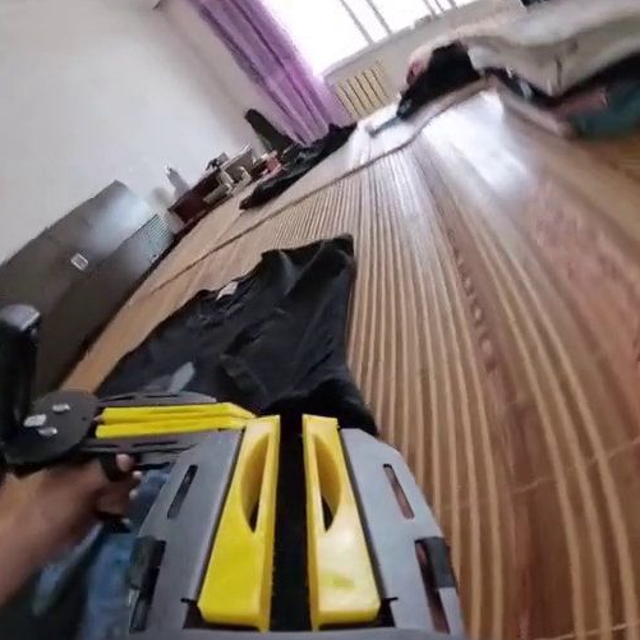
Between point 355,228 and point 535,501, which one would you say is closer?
point 535,501

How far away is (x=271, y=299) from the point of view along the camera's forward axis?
2.246 feet

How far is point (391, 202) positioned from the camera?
70.8 centimetres

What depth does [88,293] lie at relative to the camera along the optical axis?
6.119 feet

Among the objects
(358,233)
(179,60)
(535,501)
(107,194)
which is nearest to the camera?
(535,501)

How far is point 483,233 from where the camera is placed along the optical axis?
1.411ft

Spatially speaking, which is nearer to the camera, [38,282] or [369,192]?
[369,192]

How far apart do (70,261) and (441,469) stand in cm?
230.3

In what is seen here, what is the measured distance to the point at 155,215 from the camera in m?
2.531

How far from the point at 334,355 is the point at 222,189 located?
97.32 inches

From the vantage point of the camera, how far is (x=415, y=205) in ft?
2.075

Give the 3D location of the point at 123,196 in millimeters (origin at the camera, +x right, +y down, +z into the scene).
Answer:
(-1417, -961, 2365)

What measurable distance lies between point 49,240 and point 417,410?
233.0 cm

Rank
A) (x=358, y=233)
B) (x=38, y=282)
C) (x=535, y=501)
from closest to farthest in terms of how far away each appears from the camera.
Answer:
1. (x=535, y=501)
2. (x=358, y=233)
3. (x=38, y=282)

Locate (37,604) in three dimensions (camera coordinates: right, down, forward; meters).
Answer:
(-0.414, 0.402, 0.309)

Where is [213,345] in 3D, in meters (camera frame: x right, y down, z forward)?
(-0.206, 0.047, 0.681)

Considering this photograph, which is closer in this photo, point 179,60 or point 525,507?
point 525,507

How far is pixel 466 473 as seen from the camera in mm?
234

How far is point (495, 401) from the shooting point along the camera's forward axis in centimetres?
26.3

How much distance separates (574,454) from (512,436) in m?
0.048

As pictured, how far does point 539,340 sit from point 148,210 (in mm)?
2806

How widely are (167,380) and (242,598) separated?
69.5 cm

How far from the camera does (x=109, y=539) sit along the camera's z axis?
1.194 feet
